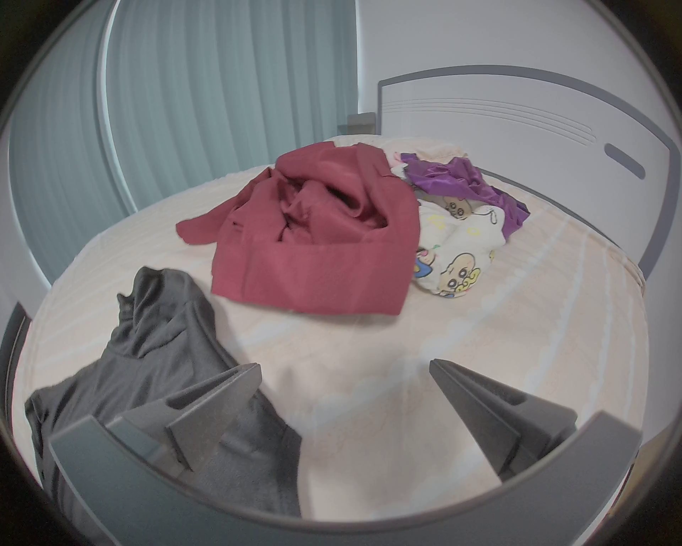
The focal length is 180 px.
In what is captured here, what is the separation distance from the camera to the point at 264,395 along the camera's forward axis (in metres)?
0.10

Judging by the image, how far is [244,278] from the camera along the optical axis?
127 mm

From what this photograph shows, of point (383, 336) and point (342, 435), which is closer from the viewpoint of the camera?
point (342, 435)

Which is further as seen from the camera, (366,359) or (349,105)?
(349,105)

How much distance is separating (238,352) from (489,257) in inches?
9.60

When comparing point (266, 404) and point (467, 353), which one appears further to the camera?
point (467, 353)

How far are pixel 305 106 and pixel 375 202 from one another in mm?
1437

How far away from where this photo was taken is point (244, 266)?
13.0 cm

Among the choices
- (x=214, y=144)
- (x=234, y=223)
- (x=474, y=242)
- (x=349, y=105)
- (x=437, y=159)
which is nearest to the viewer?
(x=474, y=242)

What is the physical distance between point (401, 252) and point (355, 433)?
11.8 centimetres

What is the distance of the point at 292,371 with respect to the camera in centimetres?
11.8

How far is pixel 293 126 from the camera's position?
1.07 m

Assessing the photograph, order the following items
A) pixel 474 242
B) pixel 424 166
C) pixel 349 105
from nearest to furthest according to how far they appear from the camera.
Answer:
pixel 474 242, pixel 424 166, pixel 349 105

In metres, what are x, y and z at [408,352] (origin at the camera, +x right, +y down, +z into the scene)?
(0.050, 0.058, 0.124)

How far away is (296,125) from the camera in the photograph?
107.5 cm

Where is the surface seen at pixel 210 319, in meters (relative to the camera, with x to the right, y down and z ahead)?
(-0.107, 0.038, 0.130)

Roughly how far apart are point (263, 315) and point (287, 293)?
0.06 metres

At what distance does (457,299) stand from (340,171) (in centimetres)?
18.2

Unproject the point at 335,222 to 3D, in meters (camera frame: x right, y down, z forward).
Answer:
(-0.003, -0.041, 0.146)

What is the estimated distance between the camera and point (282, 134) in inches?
41.53

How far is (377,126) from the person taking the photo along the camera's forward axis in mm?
988

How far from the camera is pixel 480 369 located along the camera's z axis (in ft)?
0.35

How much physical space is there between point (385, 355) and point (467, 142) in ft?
2.88
